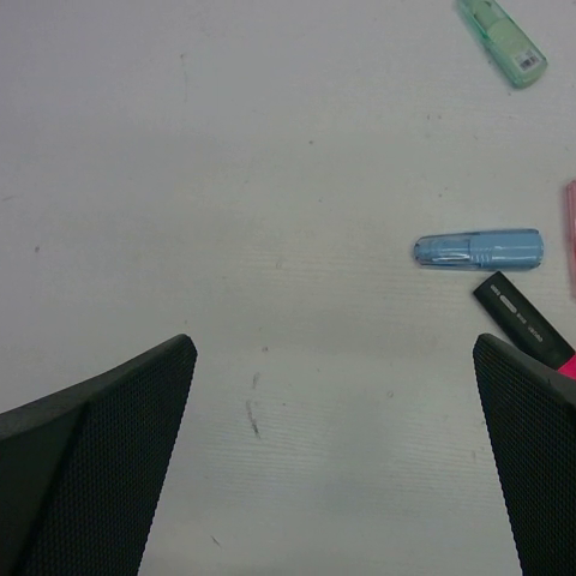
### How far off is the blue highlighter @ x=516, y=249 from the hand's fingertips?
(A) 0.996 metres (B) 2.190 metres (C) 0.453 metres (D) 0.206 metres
D

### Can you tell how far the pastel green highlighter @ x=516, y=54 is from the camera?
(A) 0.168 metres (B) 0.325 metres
B

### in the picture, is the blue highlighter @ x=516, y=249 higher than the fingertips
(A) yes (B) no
A

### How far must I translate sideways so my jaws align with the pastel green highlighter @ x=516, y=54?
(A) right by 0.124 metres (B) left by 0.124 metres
A

